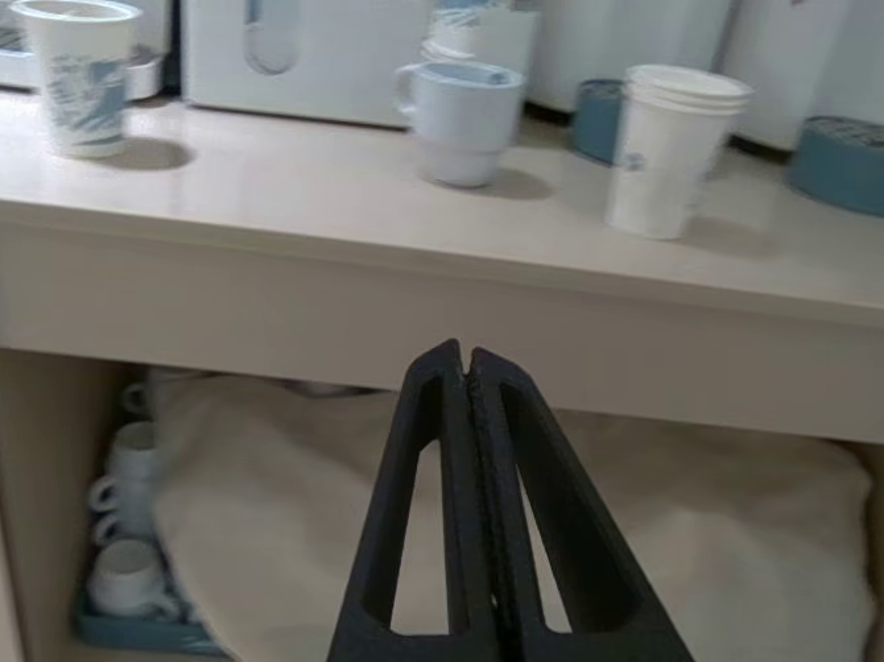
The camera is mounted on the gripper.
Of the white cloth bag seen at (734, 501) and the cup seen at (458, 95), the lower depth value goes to the cup.
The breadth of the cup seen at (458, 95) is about 0.074 m.
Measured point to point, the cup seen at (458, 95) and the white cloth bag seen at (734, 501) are 0.469 m apart.
